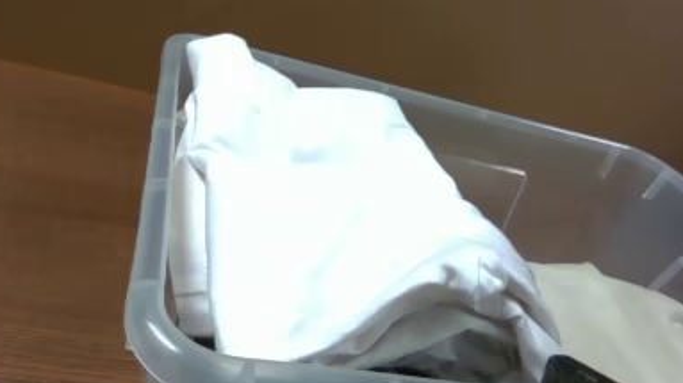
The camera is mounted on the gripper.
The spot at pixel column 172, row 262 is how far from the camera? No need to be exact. 22 centimeters
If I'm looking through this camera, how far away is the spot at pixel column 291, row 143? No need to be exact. 29 centimeters
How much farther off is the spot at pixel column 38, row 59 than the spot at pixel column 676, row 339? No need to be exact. 17 centimeters
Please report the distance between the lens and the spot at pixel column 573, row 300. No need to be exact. 38 centimeters
